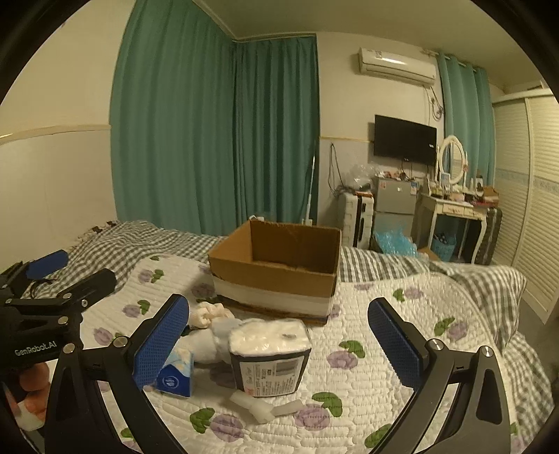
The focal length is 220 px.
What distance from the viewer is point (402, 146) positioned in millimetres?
1723

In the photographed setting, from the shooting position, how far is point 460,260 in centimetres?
175.4

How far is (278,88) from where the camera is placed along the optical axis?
1874mm

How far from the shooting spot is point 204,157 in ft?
5.268

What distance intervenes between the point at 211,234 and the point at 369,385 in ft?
5.871

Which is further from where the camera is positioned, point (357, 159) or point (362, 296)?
point (357, 159)

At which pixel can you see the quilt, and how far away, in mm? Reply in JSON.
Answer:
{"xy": [367, 377], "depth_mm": 240}

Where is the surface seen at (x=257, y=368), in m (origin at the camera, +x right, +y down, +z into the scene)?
(-0.021, 0.133, 0.184)

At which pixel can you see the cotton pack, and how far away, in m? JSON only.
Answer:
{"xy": [269, 356], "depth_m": 0.180}

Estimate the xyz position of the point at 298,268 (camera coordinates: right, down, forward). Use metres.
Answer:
(0.045, 0.079, 0.500)

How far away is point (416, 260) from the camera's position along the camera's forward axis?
522 millimetres

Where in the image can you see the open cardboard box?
(280,265)

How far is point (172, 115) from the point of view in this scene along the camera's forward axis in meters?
1.122

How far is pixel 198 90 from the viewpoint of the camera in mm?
1322

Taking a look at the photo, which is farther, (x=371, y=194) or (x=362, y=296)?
(x=371, y=194)

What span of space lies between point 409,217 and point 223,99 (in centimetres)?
204.3

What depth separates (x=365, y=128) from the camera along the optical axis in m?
1.811

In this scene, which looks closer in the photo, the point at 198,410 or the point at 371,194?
the point at 198,410

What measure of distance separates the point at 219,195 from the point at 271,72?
4.720 feet

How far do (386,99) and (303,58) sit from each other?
97.2cm
